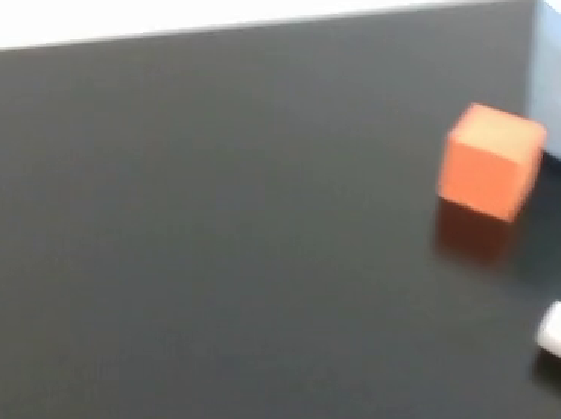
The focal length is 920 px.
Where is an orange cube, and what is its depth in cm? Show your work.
Pixel: (491, 161)
Opposite edges: (473, 211), (506, 113)
Size in pixels = sqrt((506 - 473)^2 + (211 - 113)^2) = 103 px
True size ≈ 5.0 cm
Depth = focal length * true size / size in pixels = 920 * 5.0 / 103 = 44.7 cm
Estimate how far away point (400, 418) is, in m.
0.35
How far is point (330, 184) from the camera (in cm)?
46.7
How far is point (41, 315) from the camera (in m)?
0.38
